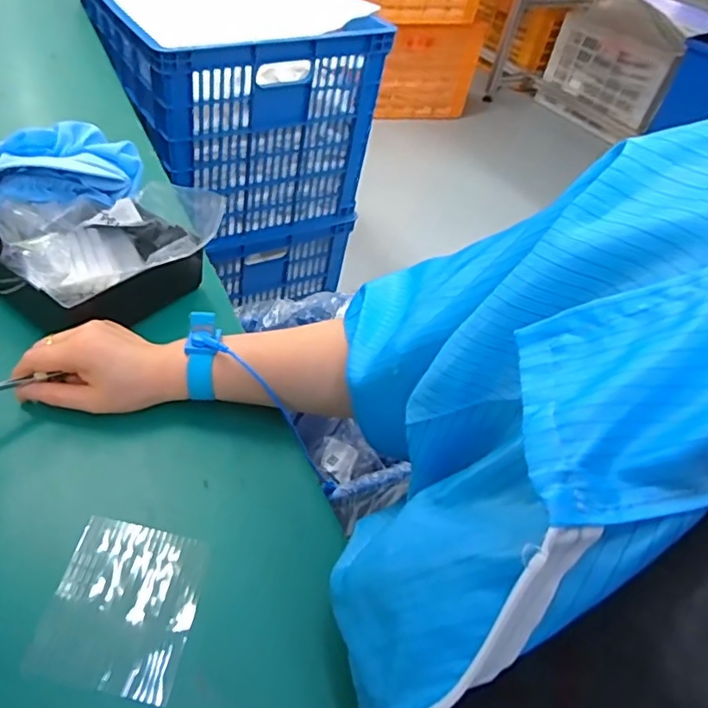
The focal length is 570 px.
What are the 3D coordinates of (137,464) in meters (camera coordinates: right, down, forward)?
(-0.168, 0.085, 0.417)

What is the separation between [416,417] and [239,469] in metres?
0.184

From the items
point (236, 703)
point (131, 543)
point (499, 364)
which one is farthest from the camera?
point (131, 543)

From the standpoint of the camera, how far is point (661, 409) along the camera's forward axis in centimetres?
19.2

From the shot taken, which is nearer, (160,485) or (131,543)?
(131,543)

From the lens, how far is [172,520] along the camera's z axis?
38.9cm

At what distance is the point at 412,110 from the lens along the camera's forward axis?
2696mm

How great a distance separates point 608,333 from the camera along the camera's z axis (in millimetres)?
216

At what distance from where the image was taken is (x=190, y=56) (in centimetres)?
92.0

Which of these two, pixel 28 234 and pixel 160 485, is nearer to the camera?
pixel 160 485

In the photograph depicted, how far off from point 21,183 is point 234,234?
723mm

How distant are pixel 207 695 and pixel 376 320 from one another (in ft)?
0.864

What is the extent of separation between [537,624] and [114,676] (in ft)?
0.811

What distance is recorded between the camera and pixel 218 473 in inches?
16.69

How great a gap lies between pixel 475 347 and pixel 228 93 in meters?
0.921

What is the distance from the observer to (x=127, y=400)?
43.4cm

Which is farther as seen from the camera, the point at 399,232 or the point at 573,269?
the point at 399,232

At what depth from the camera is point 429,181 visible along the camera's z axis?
2064 millimetres

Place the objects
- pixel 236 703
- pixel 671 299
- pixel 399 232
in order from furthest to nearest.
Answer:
pixel 399 232
pixel 236 703
pixel 671 299

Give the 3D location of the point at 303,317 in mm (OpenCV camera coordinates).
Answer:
(-74, -48, 784)

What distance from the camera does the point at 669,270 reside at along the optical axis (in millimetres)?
214

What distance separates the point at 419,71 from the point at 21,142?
2.410 m

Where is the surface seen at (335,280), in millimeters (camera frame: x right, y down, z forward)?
(-59, -179, 1438)
